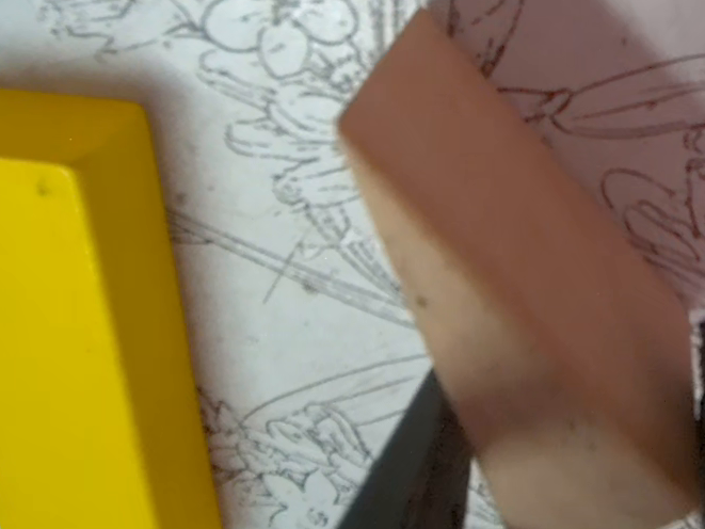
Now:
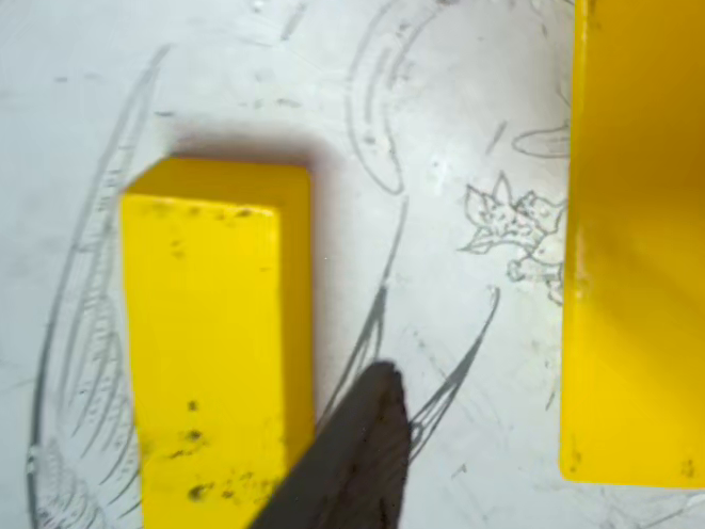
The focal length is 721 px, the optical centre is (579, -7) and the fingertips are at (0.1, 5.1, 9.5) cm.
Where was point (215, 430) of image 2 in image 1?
out of view
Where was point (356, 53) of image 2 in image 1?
out of view
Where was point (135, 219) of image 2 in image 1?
out of view
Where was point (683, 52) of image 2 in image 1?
[8, 224]
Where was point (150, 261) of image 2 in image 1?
out of view
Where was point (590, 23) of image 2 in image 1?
out of view
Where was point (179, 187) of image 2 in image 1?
out of view
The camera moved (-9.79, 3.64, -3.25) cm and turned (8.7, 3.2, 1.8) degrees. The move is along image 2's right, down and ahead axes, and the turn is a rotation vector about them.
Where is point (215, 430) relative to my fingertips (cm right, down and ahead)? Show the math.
Same point in image 1: out of view, so can't triangulate
Depth by eye ≈ 13.8 cm
Right of the camera ≈ -7.0 cm
Down from the camera ≈ 7.8 cm
Offset = (right, down, depth) - fingertips = (-7.0, 7.8, 13.8) - (0.1, 5.1, 9.5) = (-7.1, 2.7, 4.3) cm
Is that point where the fingertips would close? no
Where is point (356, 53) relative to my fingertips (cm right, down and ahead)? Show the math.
Same point in image 1: out of view, so can't triangulate
Depth by eye ≈ 13.7 cm
Right of the camera = (x - centre x) · depth / focal length = (356 - 579) · 13.7 / 721 = -4.2 cm
Down from the camera = (y - centre y) · depth / focal length = (53 - (-7)) · 13.7 / 721 = 1.1 cm
Offset = (right, down, depth) - fingertips = (-4.2, 1.1, 13.7) - (0.1, 5.1, 9.5) = (-4.3, -4.0, 4.2) cm
Is that point where the fingertips would close? no
